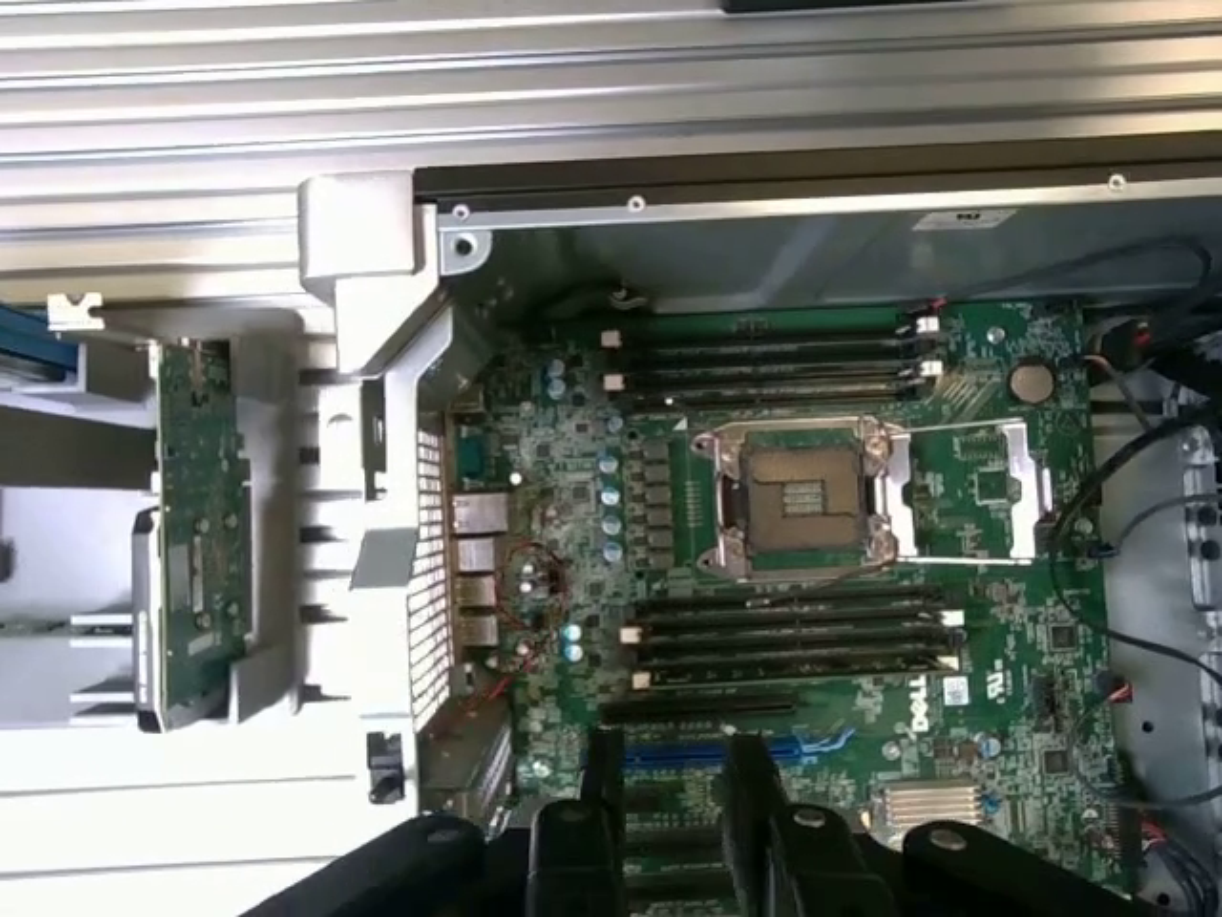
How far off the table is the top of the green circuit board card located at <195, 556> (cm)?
8.3
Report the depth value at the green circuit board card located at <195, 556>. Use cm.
31.5
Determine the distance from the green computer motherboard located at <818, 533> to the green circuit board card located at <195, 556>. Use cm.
27.6
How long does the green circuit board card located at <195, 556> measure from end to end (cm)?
16.0
